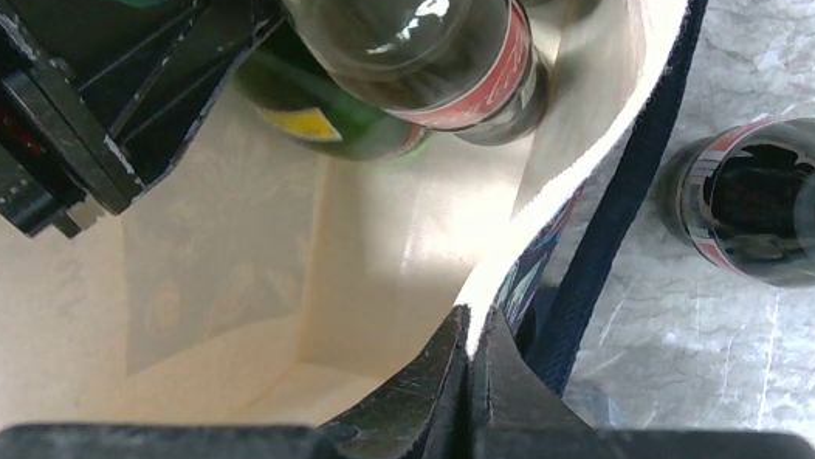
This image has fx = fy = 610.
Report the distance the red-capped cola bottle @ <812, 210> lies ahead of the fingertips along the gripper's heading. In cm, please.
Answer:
~1.9 cm.
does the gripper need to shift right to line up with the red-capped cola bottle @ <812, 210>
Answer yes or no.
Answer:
Yes.
